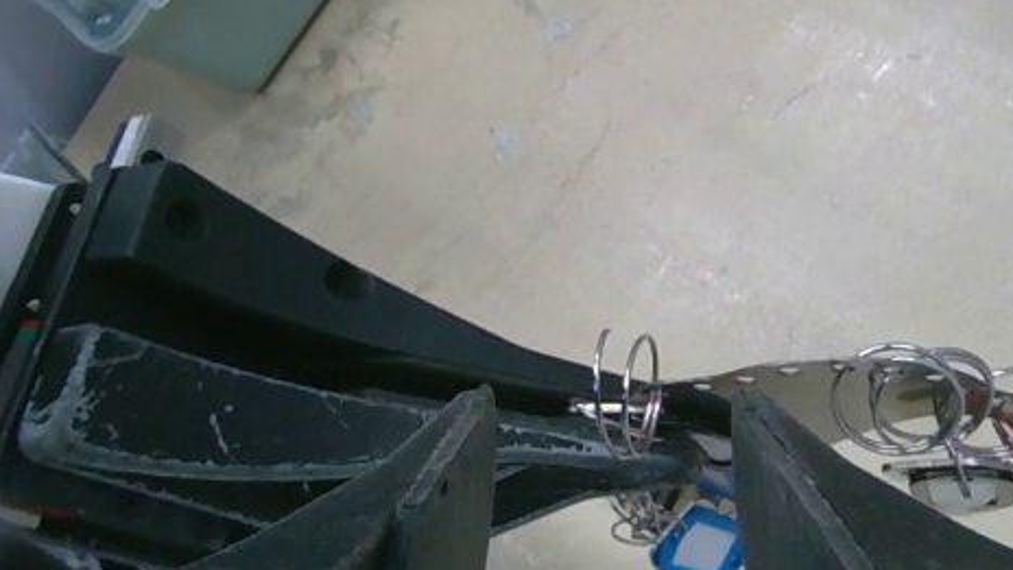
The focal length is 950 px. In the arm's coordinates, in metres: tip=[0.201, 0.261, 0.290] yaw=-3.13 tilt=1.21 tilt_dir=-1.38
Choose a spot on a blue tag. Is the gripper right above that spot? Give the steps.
Blue tag: pixel (695, 533)
Spot straight below the gripper: (905, 498)
Error right in the picture ≈ -0.018 m
Error up in the picture ≈ -0.020 m
Picture right, in the arm's axes = (cos(yaw), sin(yaw)) = (cos(-3.13), sin(-3.13)) = (-1.000, -0.012)
Picture up, in the arm's axes = (-sin(yaw), cos(yaw)) = (0.012, -1.000)
Move = error right × picture right + error up × picture up = -0.018 × (-1.000, -0.012) + (-0.020) × (0.012, -1.000) = (0.018, 0.020) m
New position = tip + move = (0.201, 0.261) + (0.018, 0.020) = (0.219, 0.281) m
Length of the move = √(0.018² + 0.020²) = 0.027 m
Lined up (within 0.02 m)? 0.027 ≥ 0.02, so no
